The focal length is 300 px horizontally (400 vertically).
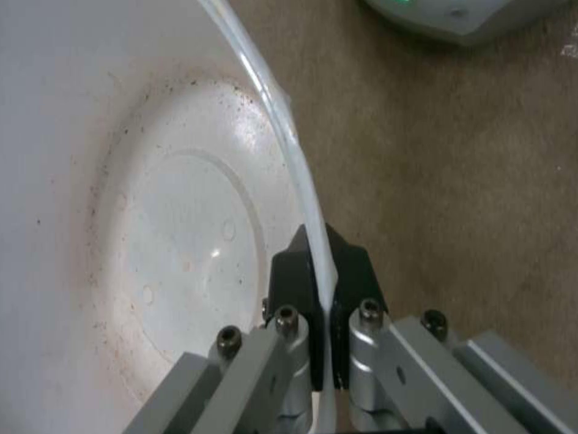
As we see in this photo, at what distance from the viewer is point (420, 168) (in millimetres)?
682

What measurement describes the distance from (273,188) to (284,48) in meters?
0.714

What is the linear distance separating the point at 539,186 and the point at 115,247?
0.709m

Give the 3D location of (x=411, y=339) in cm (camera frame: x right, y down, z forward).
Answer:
(3.2, 2.4, 7.8)

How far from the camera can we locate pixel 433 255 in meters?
0.687

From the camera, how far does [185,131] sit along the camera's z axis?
200 mm

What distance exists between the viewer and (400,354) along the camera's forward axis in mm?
79

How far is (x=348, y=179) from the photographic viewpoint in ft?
2.527

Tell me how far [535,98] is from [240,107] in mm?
638

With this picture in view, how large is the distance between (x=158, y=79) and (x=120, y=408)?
0.171m

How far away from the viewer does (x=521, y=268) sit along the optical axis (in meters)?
0.600

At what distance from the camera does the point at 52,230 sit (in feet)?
0.678

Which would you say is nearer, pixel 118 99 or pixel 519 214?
pixel 118 99

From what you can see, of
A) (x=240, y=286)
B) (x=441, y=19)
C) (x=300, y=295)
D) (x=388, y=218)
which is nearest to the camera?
(x=300, y=295)

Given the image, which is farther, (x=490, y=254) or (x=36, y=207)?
(x=490, y=254)

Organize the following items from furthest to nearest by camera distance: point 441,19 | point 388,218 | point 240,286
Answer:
1. point 388,218
2. point 441,19
3. point 240,286

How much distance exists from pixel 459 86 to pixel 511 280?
322 millimetres

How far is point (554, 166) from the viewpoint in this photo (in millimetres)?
554

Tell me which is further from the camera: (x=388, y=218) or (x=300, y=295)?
(x=388, y=218)

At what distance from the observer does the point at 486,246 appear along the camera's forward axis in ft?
2.054

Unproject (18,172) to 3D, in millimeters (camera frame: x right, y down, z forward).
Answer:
(-171, -21, 187)

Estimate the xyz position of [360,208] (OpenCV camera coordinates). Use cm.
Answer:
(18.4, -1.6, 76.4)

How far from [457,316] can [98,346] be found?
0.703 m
